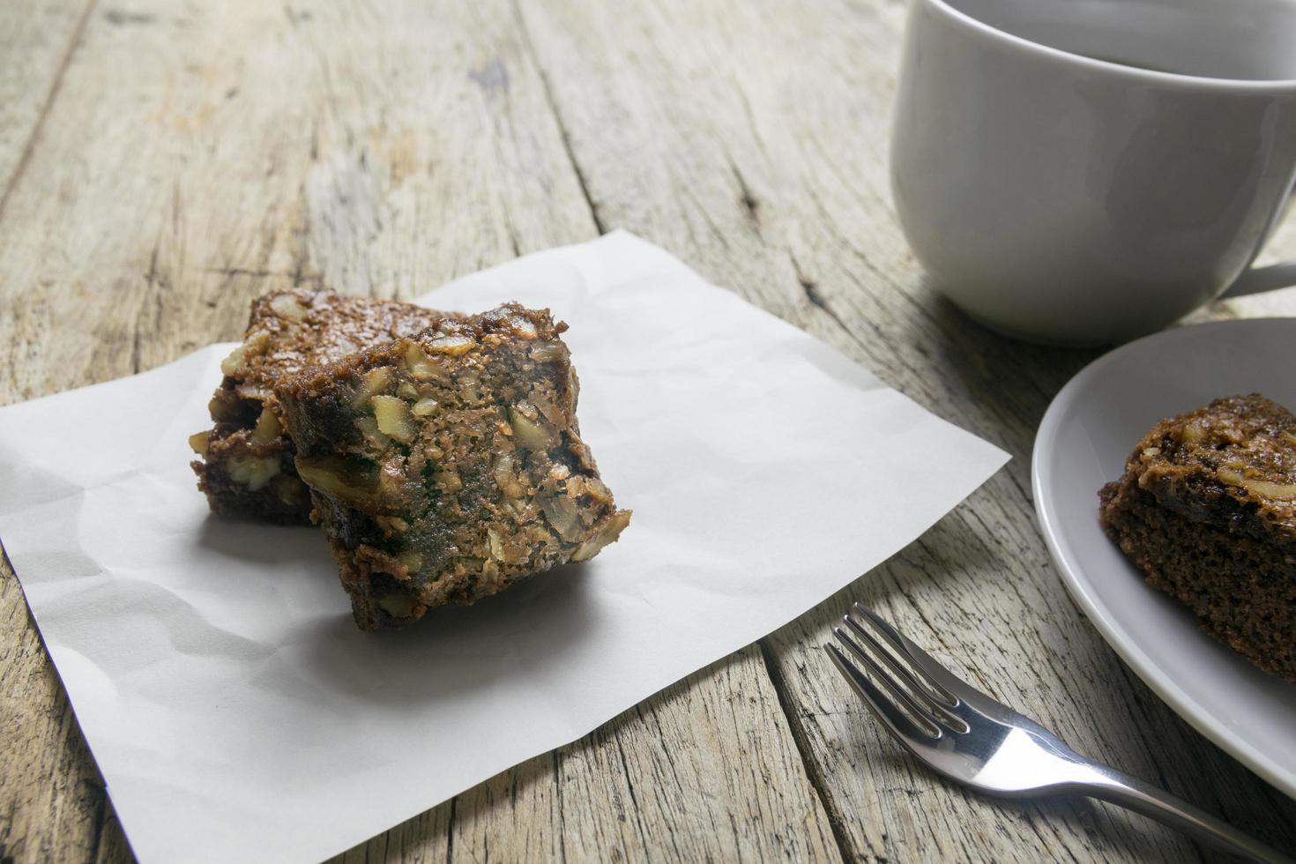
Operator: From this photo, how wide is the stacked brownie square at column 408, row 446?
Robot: Around 0.085 m.
